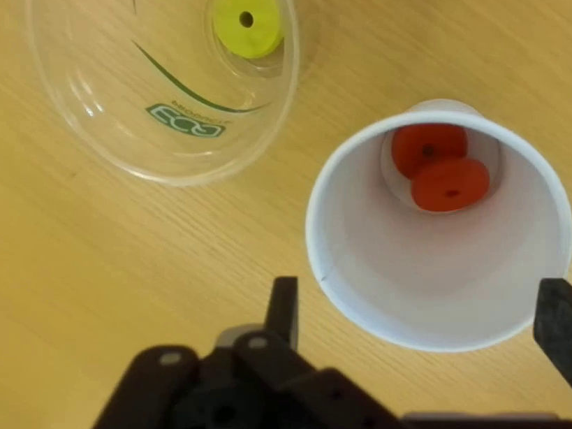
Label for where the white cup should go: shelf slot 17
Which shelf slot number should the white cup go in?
Slot 17
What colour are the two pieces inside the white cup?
The two pieces inside the white cup are red.
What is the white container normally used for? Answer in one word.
Drinking
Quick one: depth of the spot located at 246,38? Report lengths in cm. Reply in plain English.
Roughly 26.1 cm from the viewpoint.
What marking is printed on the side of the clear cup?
A green line and an eco logo
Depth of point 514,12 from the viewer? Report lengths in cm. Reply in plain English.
Approximately 23.2 cm.
